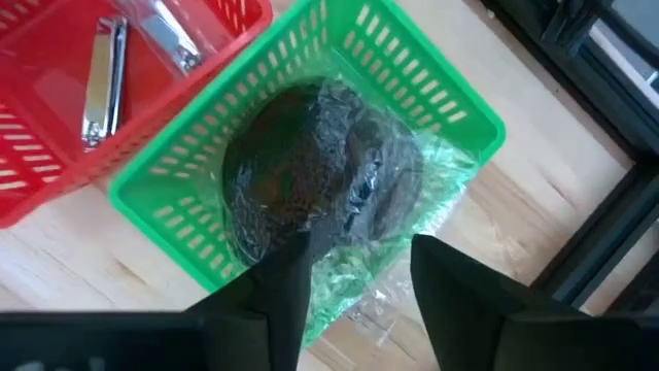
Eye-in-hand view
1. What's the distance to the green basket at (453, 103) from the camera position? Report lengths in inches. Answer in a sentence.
From where the picture was taken, the green basket at (453, 103) is about 6.6 in away.
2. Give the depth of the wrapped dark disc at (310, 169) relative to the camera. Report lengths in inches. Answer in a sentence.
The wrapped dark disc at (310, 169) sits 5.9 in from the camera.
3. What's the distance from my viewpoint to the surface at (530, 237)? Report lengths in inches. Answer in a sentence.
The z-distance from the camera to the surface at (530, 237) is 8.8 in.
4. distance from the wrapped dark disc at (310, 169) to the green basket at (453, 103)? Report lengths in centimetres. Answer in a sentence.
The vector from the wrapped dark disc at (310, 169) to the green basket at (453, 103) has a length of 8.1 cm.
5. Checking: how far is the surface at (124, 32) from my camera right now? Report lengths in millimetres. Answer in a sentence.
The surface at (124, 32) is at a depth of 186 mm.
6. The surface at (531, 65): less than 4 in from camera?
No
